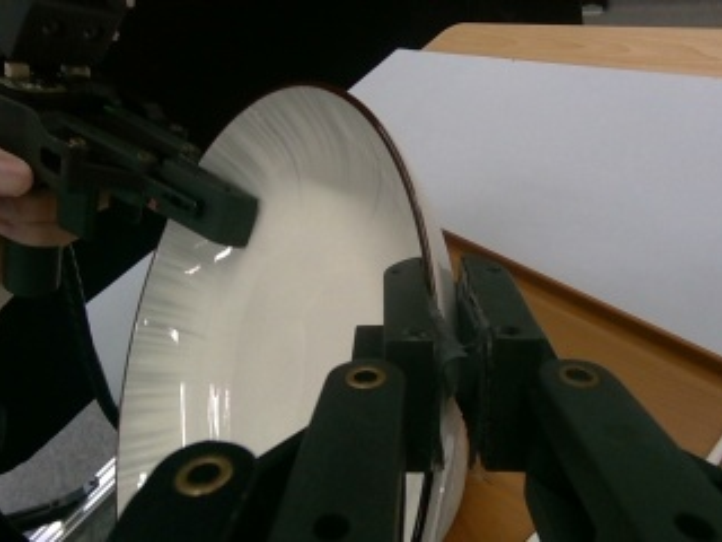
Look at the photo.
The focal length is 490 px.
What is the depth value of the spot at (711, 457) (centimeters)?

About 19.7 centimeters

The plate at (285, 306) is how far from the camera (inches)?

About 7.8 inches

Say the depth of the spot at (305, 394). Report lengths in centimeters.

About 18.3 centimeters

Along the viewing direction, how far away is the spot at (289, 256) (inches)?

About 7.8 inches

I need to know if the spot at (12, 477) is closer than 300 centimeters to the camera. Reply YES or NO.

YES

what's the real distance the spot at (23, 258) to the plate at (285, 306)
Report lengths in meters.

About 0.140 meters

